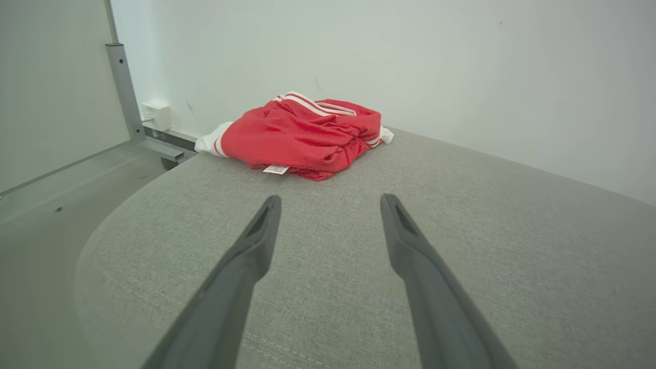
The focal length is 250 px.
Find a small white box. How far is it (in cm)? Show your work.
Pixel: (156, 108)
Opposite edges: (154, 100), (159, 130)
Apparent span = sqrt((159 - 154)^2 + (130 - 100)^2) = 30 px
True span: about 10.4 cm
Distance from the camera = focal length * true span / apparent span = 250 * 10.4 / 30 = 86.7 cm
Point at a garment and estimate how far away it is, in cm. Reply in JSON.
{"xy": [306, 135], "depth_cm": 33.1}
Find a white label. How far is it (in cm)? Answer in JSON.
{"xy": [279, 169], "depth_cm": 28.6}
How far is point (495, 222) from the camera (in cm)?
28.4
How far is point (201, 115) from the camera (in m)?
0.856
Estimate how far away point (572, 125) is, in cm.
57.5
